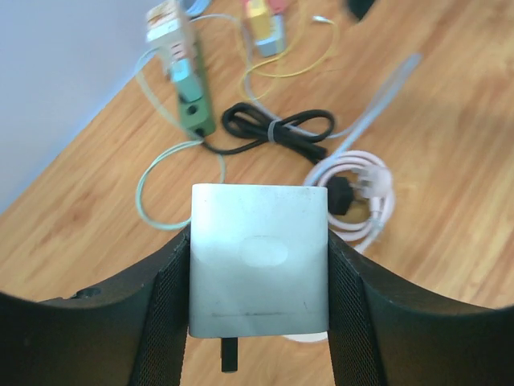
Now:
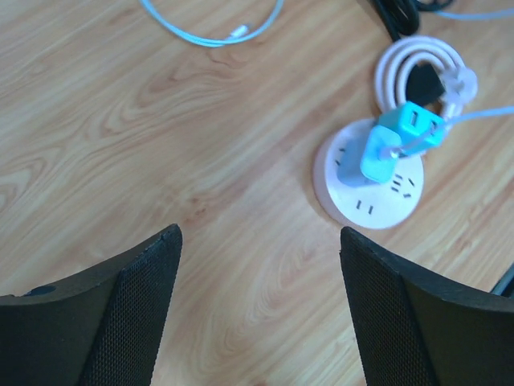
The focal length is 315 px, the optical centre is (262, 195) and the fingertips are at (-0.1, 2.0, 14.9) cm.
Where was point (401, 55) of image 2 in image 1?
[313, 178]
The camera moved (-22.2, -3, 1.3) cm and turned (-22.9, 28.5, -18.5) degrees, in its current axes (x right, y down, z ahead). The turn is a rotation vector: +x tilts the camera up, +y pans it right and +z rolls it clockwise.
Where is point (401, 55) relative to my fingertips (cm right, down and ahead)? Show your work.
Same point in image 1: (313, 178)
Lens distortion: small
Without the rotation = (313, 178) rotated by (22.9, -28.5, 18.5) degrees = (176, 30)
Shift in x = 176 - 401 = -225 px
Pixels from centre = 176 - 262 = -86 px
Depth = (focal length × move right - pixels from centre × move ahead) / shift = (315 × (-22.2) - (-86) × 1.3) / (-225) = (-6993 - (-111.8)) / (-225) = -6881.2 / (-225) = 30.6 cm
Right of the camera ≈ 13.7 cm
Down from the camera ≈ -13.8 cm
From the fingertips = (right, down, depth) - fingertips = (13.7, -13.8, 30.6) - (-0.1, 2.0, 14.9) = (13.8, -15.8, 15.7) cm
Would the fingertips close on that exact spot? no
